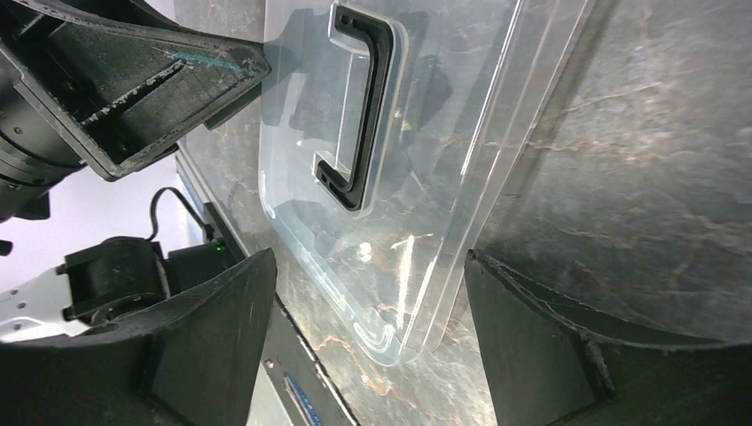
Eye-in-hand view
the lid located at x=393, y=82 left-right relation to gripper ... Right
